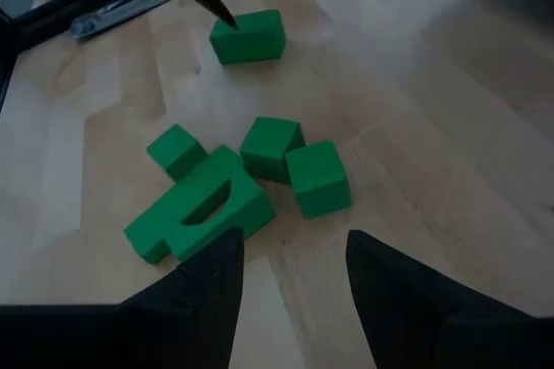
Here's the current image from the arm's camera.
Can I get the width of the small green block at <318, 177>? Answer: Something like 2.9 cm.
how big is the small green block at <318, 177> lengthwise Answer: 4.0 cm, roughly.
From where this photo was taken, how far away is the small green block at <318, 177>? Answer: Estimated at 18.2 cm.
